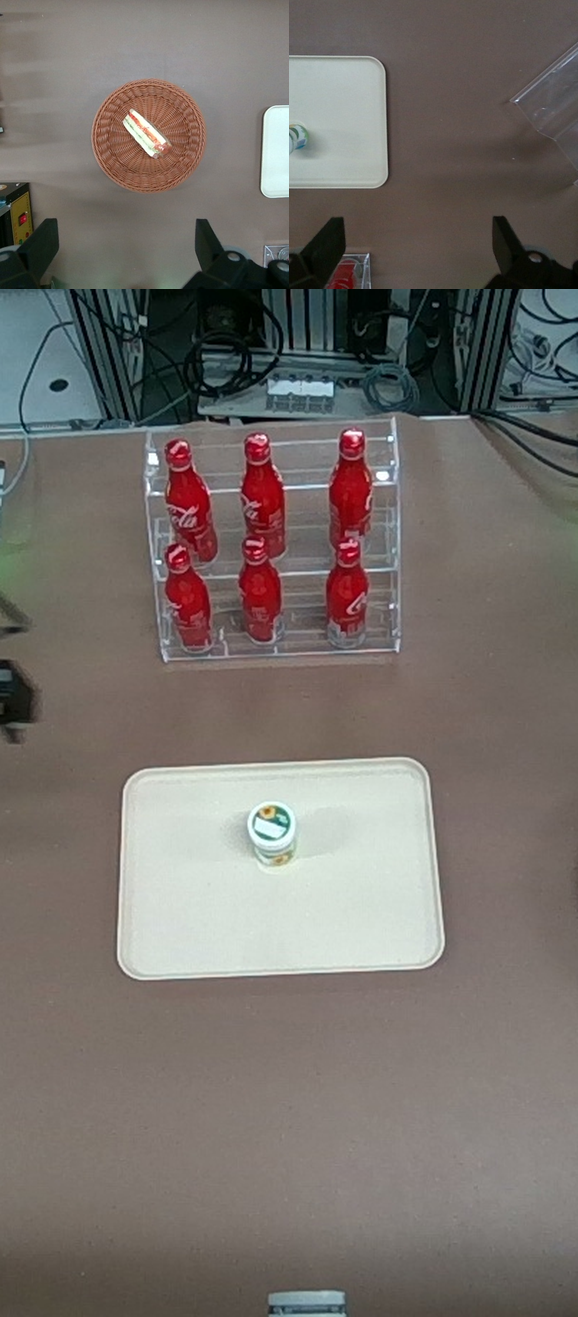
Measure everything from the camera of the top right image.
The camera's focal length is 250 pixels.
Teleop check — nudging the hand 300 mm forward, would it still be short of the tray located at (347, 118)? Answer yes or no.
Yes
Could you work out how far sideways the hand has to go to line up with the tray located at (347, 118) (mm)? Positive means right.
-170
